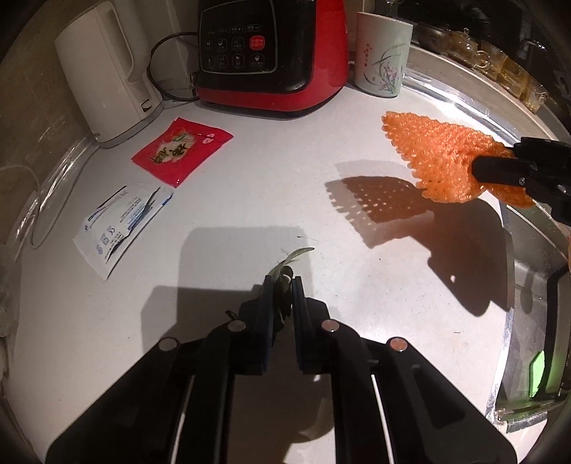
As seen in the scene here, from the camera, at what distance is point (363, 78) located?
10.25 inches

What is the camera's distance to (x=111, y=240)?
0.529 feet

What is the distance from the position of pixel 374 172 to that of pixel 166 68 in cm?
36.3

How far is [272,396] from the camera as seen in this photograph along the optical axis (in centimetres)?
11.0

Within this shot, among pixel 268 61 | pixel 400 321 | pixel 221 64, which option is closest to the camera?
pixel 400 321

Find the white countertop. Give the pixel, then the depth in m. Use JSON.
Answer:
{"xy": [357, 314], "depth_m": 0.133}

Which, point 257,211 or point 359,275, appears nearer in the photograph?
point 359,275

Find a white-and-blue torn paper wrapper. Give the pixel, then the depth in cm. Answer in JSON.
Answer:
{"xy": [123, 228], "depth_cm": 17.0}

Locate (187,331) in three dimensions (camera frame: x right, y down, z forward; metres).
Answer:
(-0.066, 0.070, 0.133)

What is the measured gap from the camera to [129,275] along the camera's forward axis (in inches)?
6.19

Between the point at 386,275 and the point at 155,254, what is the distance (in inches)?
7.28

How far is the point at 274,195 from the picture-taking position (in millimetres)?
186

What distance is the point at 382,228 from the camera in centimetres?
16.3

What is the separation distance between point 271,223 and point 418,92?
0.390 metres

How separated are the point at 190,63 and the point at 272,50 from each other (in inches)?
7.67

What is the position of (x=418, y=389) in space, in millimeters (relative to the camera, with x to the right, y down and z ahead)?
(41, 48, 44)

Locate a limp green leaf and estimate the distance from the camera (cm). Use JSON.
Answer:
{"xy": [291, 257], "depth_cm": 15.7}

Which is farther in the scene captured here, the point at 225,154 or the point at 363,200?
the point at 225,154

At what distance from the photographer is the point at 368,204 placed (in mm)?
175

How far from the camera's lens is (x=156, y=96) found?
273 mm

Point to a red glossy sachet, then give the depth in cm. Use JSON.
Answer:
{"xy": [182, 152], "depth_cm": 22.6}
